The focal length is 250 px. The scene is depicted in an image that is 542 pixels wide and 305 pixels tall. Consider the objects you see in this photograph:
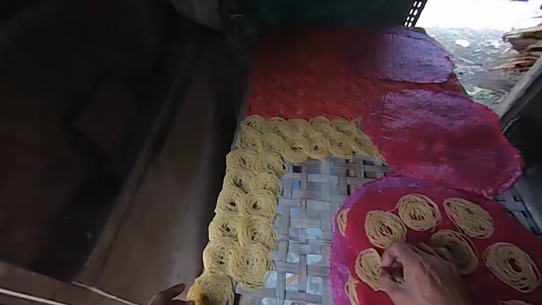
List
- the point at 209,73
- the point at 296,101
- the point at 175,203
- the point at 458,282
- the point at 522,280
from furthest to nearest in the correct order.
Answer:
the point at 209,73, the point at 175,203, the point at 296,101, the point at 522,280, the point at 458,282

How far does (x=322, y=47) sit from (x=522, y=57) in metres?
1.666

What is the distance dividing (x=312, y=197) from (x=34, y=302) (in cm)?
56.1

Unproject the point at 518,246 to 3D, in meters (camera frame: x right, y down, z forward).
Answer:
(0.419, 0.160, 0.429)

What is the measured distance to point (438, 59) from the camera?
30.58 inches

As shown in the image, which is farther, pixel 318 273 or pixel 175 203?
pixel 175 203

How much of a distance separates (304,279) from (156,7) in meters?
1.076

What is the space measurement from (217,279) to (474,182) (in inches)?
21.44

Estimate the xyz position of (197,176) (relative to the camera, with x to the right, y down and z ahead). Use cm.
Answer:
(-33.8, 11.0, 116.8)

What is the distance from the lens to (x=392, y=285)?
35.6 cm

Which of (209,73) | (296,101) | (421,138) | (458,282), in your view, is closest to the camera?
(458,282)

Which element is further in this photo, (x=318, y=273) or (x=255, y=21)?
(x=255, y=21)

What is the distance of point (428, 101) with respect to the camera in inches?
26.35

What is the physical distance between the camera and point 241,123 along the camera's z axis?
64.2 cm

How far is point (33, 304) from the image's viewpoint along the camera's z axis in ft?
1.536

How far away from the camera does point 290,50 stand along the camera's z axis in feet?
2.694

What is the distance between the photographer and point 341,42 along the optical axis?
0.871 meters

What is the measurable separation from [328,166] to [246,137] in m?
0.207

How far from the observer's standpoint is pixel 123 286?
66.3 cm

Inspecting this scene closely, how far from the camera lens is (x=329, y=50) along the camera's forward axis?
84.1 centimetres

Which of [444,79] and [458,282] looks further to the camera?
[444,79]

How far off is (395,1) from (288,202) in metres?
1.136

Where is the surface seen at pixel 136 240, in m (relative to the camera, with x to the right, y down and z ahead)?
(-0.388, 0.255, 0.728)
